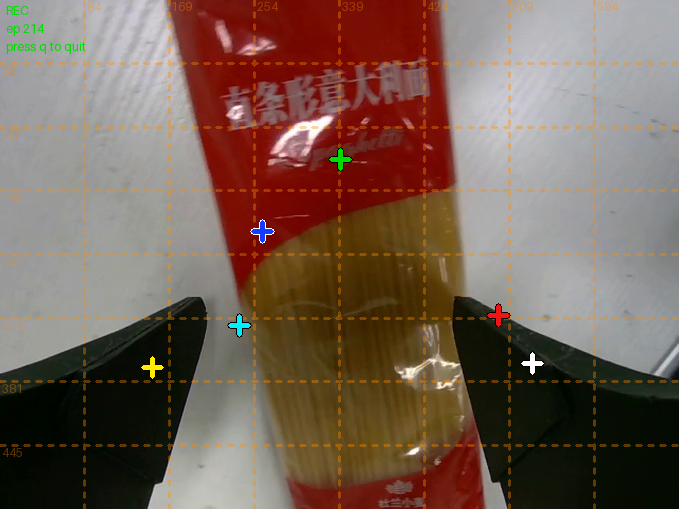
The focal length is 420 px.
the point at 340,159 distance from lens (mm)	123
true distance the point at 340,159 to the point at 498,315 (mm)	65
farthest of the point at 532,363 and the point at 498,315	point at 498,315
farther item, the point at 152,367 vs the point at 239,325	point at 239,325
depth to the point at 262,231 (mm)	130
